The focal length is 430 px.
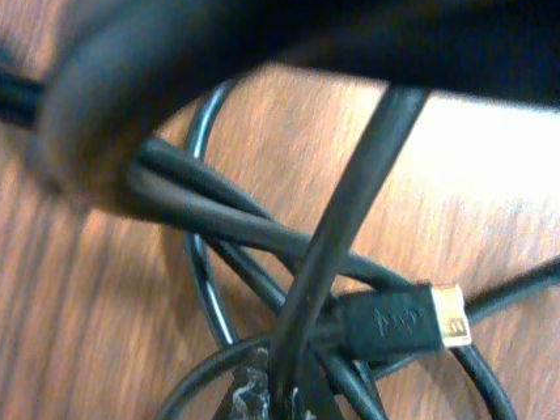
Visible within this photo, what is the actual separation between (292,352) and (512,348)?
0.222 ft

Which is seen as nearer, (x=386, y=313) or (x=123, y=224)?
(x=386, y=313)

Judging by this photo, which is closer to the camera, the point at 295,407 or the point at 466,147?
the point at 295,407

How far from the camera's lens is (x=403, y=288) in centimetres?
10.3

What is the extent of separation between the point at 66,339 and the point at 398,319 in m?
0.09

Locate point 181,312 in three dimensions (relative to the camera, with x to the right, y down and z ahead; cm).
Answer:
(-2.8, 2.9, 12.1)

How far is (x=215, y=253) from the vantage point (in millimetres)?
121

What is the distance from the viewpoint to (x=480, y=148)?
118 millimetres

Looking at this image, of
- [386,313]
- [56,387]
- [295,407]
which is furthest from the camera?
[56,387]

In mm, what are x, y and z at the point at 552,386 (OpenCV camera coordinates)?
(73, 47, 110)

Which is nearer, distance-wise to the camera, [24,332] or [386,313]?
[386,313]

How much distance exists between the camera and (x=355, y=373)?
0.339 feet

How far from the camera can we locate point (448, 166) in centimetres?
11.8

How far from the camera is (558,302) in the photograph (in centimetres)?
11.2

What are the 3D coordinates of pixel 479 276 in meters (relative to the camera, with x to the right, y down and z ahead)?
(0.055, 0.018, 0.115)

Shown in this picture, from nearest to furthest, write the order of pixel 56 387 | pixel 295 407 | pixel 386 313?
pixel 295 407 → pixel 386 313 → pixel 56 387

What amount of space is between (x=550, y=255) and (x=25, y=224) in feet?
0.49

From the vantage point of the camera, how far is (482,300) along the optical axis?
0.11 m

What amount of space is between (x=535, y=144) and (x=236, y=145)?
3.31 inches

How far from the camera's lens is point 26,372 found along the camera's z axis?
0.405 feet

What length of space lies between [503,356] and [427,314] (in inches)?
1.27

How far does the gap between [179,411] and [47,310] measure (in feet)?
0.16

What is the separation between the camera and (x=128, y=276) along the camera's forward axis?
0.404ft
